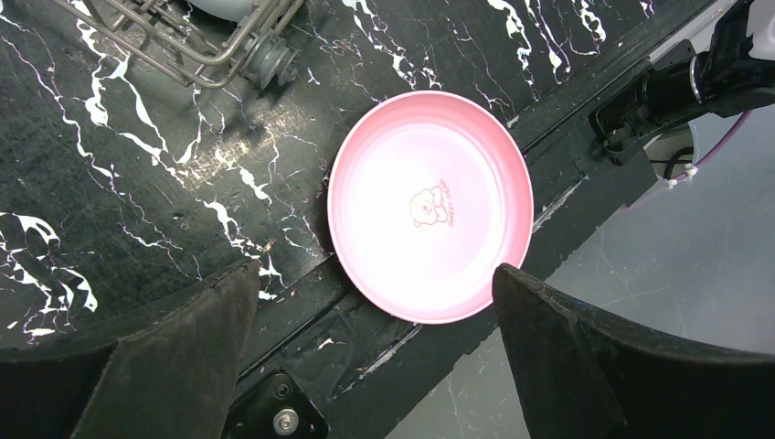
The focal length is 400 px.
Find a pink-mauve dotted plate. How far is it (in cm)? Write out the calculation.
Location: (431, 194)
Endpoints: (430, 91), (430, 323)
Span in the image = 323 - 91 = 232 px
Physical span ≈ 19.8 cm
Depth = focal length × physical span / span in the image = 400 × 19.8 / 232 = 34.1 cm
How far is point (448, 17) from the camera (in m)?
0.38
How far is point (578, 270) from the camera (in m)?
0.42
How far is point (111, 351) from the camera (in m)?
0.07
